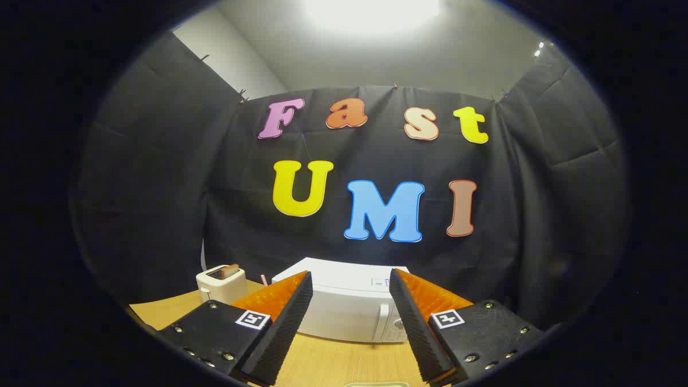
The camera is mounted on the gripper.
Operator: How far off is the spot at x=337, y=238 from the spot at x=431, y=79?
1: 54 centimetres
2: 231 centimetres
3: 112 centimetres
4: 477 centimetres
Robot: 2
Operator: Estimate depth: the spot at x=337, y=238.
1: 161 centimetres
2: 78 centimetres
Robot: 2
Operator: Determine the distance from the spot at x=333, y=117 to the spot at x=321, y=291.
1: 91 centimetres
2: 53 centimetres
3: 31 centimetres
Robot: 1
